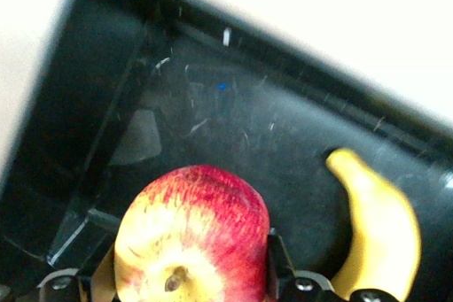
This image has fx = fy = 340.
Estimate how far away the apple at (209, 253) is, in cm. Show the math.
Real size: about 6.0 cm
Opposite edges: (114, 253), (266, 253)
Size in pixels = 266 - 114 = 152 px
Distance = focal length * real size / size in pixels = 340 * 6.0 / 152 = 13.4 cm
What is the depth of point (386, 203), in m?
0.222
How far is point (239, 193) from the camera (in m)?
0.145
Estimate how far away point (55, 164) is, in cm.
21.1
